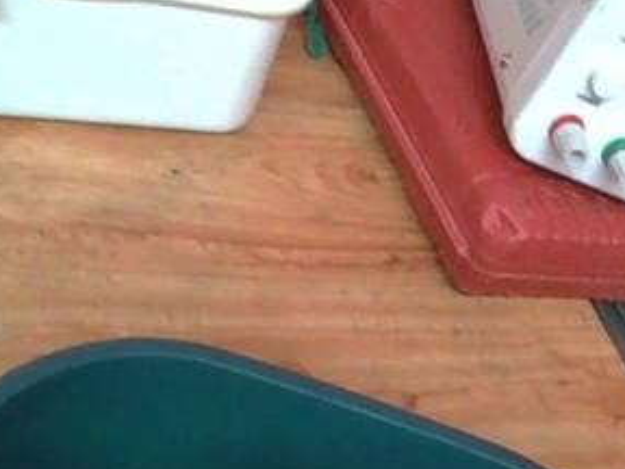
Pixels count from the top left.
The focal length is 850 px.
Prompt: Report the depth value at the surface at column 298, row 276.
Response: About 32.0 cm.

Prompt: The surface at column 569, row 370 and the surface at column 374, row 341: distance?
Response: About 8.1 cm.

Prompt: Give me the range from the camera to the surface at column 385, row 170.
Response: About 38.7 cm.

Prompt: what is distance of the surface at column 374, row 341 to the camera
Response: About 30.7 cm.

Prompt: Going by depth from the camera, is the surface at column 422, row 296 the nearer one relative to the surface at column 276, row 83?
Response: Yes.

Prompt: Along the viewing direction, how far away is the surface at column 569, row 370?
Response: About 32.6 cm.

